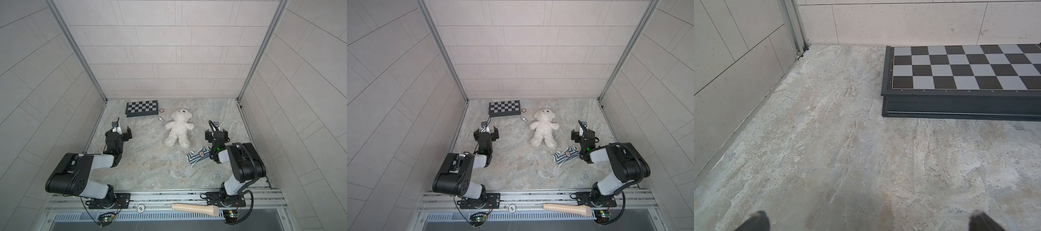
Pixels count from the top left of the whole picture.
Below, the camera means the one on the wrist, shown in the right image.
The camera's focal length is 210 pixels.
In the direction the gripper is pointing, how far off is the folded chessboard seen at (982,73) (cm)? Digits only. 21.0
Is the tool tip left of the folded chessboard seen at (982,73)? yes
